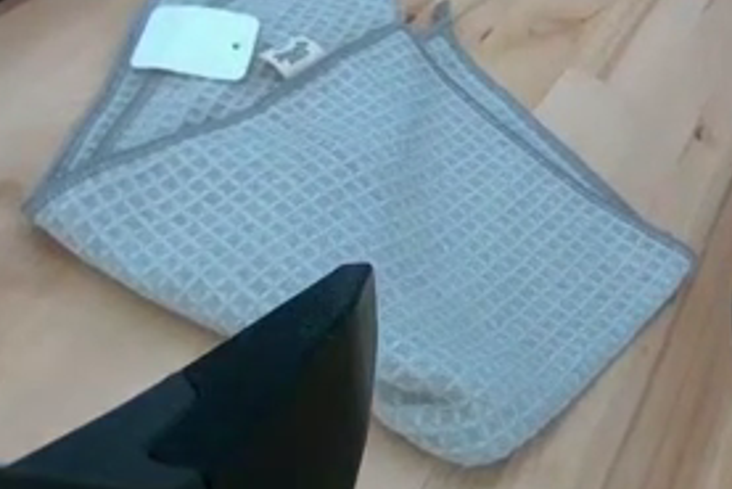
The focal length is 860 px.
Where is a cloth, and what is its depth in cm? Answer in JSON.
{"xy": [228, 188], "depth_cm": 31.3}
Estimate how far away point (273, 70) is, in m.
0.371
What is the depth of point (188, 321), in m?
0.300
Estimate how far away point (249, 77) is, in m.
0.370
